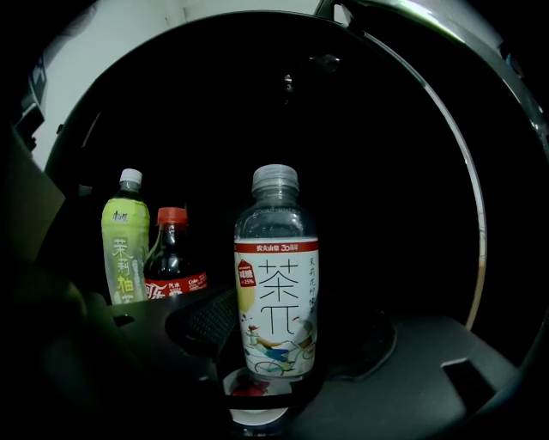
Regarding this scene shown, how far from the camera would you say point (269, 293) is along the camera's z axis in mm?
72

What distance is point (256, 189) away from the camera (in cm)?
9.4

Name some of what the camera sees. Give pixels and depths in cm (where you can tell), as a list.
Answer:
- cola bottle (171,259): 9.0 cm
- tea bottle (276,274): 7.3 cm
- green bottle (126,236)

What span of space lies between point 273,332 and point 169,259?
9.9cm

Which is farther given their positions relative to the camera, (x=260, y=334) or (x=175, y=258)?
(x=175, y=258)

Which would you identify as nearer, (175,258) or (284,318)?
(284,318)

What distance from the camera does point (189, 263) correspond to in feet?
0.32

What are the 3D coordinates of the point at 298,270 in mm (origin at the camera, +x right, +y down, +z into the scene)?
(14, 30, 74)

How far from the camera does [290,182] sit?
0.09 metres

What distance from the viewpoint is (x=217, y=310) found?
62 mm

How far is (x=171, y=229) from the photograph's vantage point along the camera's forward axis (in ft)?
0.32

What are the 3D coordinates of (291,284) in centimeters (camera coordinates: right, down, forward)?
(0.9, 3.8, 7.2)

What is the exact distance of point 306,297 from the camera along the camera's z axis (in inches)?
2.88

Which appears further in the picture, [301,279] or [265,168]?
[265,168]

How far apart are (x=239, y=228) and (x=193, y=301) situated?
0.05m

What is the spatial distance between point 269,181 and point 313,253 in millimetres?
59

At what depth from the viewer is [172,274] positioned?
84 millimetres
